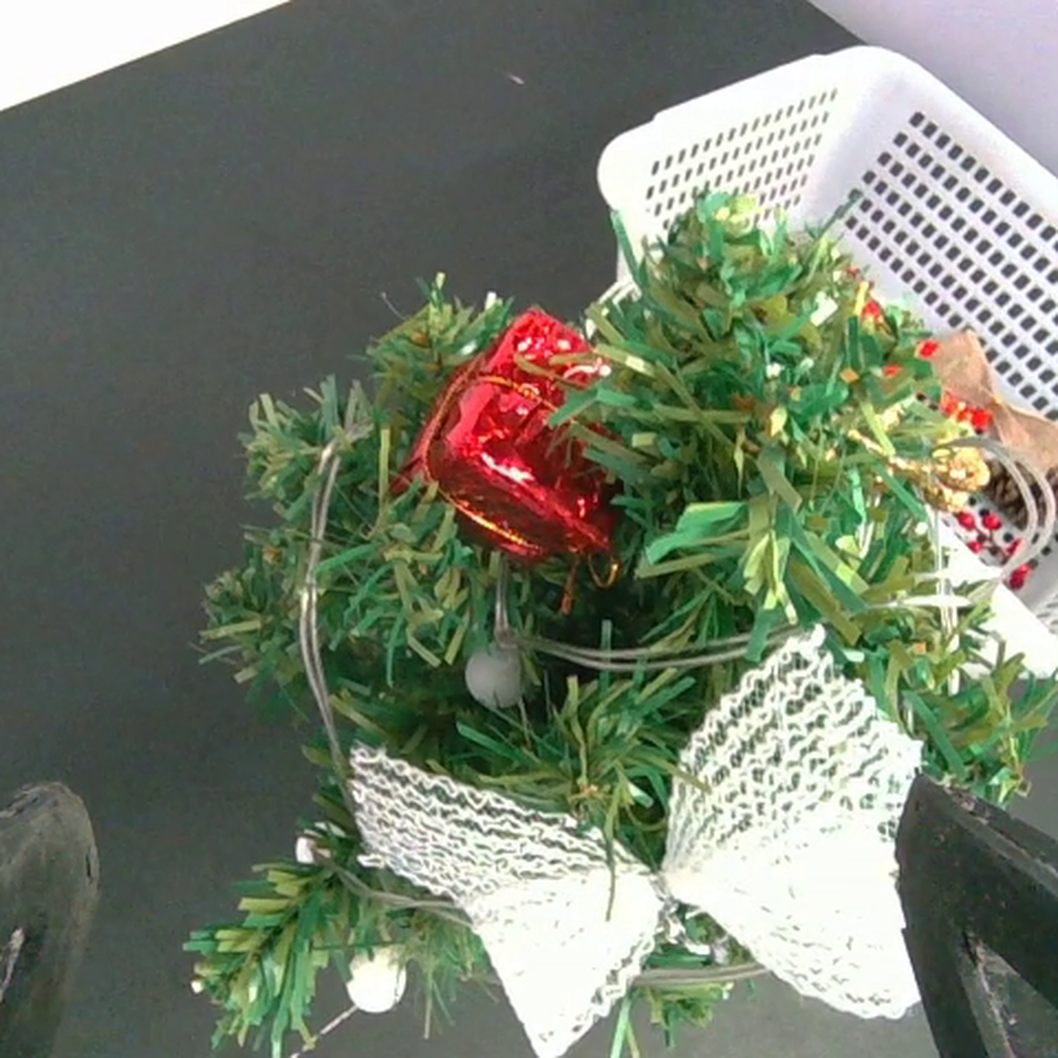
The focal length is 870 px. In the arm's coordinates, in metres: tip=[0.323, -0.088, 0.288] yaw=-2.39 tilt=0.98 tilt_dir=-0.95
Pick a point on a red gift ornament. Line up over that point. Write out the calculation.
Red gift ornament: at (523, 483)
Going straight down, the gripper lands at: (404, 927)
Offset right in the image ≈ 0.008 m
Offset up in the image ≈ 0.063 m
Image right, in the arm's axes = (cos(yaw), sin(yaw)) = (cos(-2.39), sin(-2.39)) = (-0.731, -0.683)
Image up, in the arm's axes = (-sin(yaw), cos(yaw)) = (0.683, -0.731)
Move = offset right * image right + offset up * image up = 0.008 * (-0.731, -0.683) + 0.063 * (0.683, -0.731) = (0.037, -0.052) m
Goal = tip + move = (0.323, -0.088) + (0.037, -0.052) = (0.360, -0.140) m
Length of the move = sqrt(0.037^2 + (-0.052)^2) = 0.064 m
Lined up already (within 0.02 m)? 0.064 >= 0.02, so no
